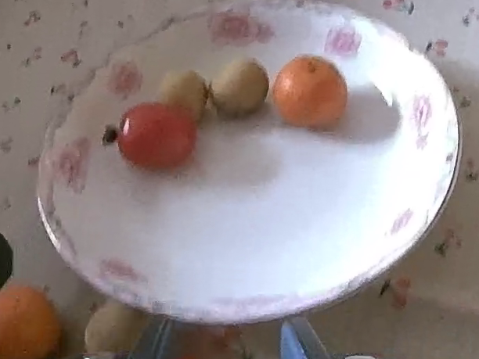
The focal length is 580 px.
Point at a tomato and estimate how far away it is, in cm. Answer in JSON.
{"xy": [156, 137], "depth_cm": 26.1}
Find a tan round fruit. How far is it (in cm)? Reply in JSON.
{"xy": [239, 91], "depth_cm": 27.6}
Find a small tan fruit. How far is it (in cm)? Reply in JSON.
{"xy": [182, 87], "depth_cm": 27.8}
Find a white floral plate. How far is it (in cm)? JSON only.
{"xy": [279, 218], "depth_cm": 25.1}
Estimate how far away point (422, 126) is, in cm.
24.6
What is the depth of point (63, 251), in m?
0.22
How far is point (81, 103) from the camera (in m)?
0.28
